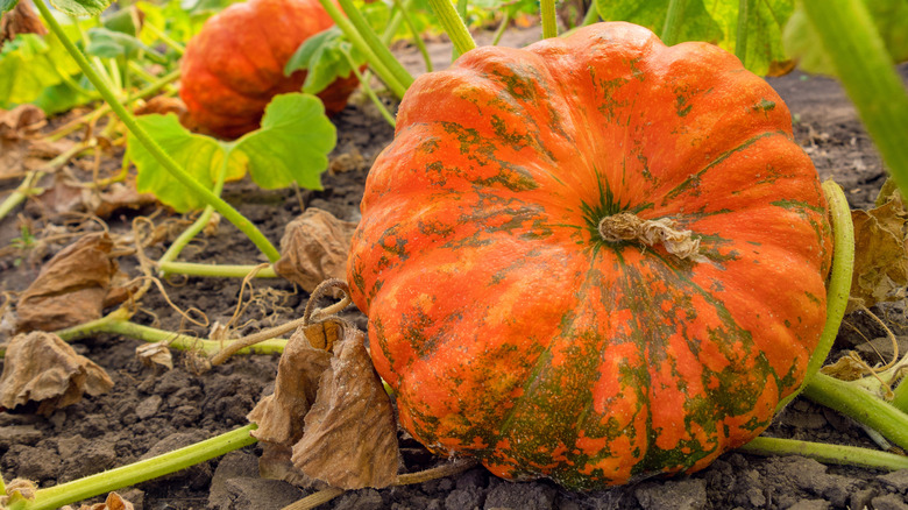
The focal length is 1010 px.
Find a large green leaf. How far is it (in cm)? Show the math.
Position in the image: (254, 151)
Endpoints: (137, 168), (335, 135)
Span in the image = sqrt((335 - 137)**2 + (168 - 135)**2) = 201 px
Actual span ~ 20.6 cm
Depth = focal length * actual span / span in the image = 1010 * 20.6 / 201 = 103.5 cm
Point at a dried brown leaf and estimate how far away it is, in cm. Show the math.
Position in the image: (327, 413)
Endpoints: (317, 323), (337, 486)
Span in the image = sqrt((337 - 317)**2 + (486 - 323)**2) = 164 px
Actual span ~ 10.2 cm
Depth = focal length * actual span / span in the image = 1010 * 10.2 / 164 = 62.8 cm
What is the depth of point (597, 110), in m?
0.637
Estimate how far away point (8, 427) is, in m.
0.742
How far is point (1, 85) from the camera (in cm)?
136.9
